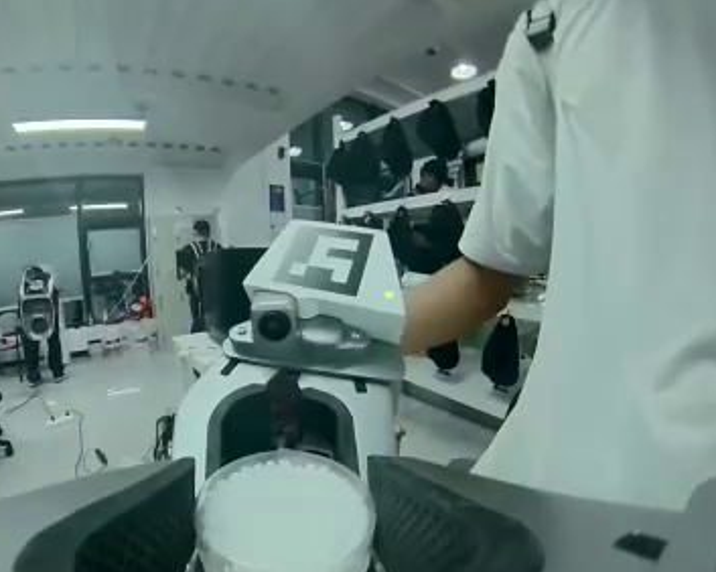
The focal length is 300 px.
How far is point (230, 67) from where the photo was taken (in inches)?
86.01

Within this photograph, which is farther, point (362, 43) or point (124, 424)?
point (362, 43)

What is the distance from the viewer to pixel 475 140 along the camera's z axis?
1.33 m

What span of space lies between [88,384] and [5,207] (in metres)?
2.84

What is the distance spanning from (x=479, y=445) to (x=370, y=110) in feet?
18.03

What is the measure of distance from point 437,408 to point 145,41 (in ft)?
11.88

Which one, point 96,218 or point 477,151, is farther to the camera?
point 96,218

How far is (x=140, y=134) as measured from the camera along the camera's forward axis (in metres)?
3.00

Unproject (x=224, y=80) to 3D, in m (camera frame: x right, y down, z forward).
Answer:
(-1.105, -1.918, 2.347)

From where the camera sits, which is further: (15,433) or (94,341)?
(94,341)

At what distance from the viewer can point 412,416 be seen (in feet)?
7.55

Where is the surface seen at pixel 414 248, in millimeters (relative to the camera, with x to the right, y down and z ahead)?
(259, -170, 1426)

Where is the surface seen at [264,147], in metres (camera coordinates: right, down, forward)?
(-1.219, -1.971, 3.973)

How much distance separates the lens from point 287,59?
7.297 feet

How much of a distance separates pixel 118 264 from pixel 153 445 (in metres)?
3.26

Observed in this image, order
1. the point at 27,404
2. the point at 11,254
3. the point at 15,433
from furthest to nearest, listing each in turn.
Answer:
the point at 11,254 → the point at 27,404 → the point at 15,433

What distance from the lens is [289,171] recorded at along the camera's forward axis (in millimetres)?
5117

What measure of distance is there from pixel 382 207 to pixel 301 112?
2457 millimetres

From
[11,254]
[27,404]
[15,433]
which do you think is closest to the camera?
[15,433]

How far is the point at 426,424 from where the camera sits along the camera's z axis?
219.6 cm

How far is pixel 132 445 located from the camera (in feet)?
4.87

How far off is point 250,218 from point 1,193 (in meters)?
3.76

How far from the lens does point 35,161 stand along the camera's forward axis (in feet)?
8.11
